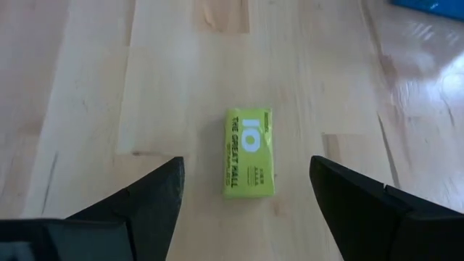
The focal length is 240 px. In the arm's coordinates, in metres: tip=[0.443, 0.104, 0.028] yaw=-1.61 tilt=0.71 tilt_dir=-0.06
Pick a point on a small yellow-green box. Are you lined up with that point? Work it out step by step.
Small yellow-green box: pixel (249, 151)
Going straight down, the gripper lands at: (249, 178)
Offset right in the image: about -0.001 m
Offset up in the image: about 0.014 m
Image right, in the arm's axes = (cos(yaw), sin(yaw)) = (cos(-1.61), sin(-1.61)) = (-0.039, -0.999)
Image up, in the arm's axes = (-sin(yaw), cos(yaw)) = (0.999, -0.039)
Move = offset right * image right + offset up * image up = -0.001 * (-0.039, -0.999) + 0.014 * (0.999, -0.039) = (0.014, 0.000) m
New position = tip + move = (0.443, 0.104) + (0.014, 0.000) = (0.457, 0.104) m
Distance to move = sqrt(0.014^2 + 0.000^2) = 0.014 m
Lined up (within 0.02 m)? 0.014 < 0.02, so yes
